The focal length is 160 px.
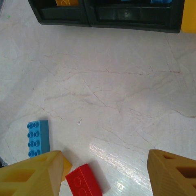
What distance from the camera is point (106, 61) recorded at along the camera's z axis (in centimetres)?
24.3

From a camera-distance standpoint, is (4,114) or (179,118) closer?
(179,118)

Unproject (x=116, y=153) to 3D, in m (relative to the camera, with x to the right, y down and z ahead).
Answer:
(0.026, 0.076, 0.219)

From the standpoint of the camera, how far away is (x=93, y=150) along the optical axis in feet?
0.782

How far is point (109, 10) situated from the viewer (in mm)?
196

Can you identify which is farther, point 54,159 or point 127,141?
point 127,141

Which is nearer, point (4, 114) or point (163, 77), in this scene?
point (163, 77)

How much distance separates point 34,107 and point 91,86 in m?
0.140

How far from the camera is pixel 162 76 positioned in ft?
0.648

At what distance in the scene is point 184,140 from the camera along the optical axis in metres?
0.177

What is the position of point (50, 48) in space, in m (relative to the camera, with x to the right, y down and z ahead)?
(-0.093, -0.097, 0.314)

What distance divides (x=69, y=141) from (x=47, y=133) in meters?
0.051

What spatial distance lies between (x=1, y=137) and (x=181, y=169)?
403 mm

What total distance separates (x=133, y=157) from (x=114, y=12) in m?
0.182

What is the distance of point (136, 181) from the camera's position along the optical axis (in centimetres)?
20.1

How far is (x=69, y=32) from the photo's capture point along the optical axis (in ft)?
0.956

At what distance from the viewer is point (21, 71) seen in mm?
357
